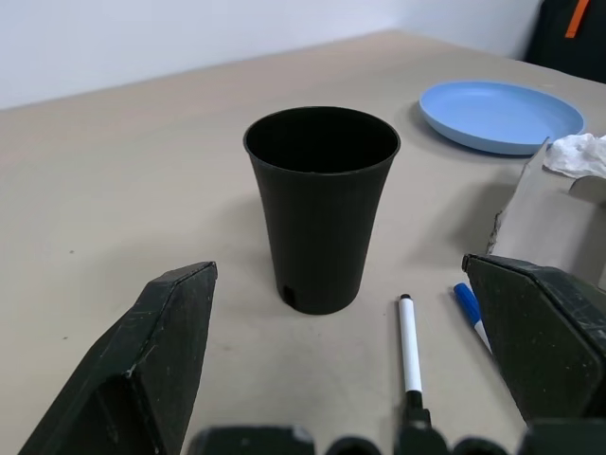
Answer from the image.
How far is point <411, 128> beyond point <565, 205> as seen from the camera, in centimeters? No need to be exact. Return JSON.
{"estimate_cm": 10}
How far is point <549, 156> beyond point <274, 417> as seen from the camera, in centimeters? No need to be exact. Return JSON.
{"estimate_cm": 18}
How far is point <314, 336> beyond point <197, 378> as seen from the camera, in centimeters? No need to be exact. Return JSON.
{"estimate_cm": 13}
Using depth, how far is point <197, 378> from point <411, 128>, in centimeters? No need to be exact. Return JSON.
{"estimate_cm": 39}
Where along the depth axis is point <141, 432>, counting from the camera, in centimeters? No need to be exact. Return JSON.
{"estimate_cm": 6}
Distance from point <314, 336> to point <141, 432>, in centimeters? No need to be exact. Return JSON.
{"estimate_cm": 16}
